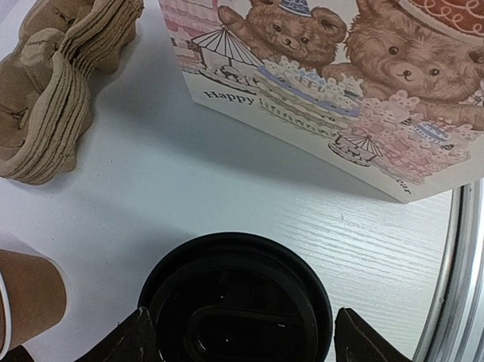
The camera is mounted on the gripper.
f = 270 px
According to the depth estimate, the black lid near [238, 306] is 0.111 m from the camera.
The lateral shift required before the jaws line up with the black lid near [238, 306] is 0.003 m left.
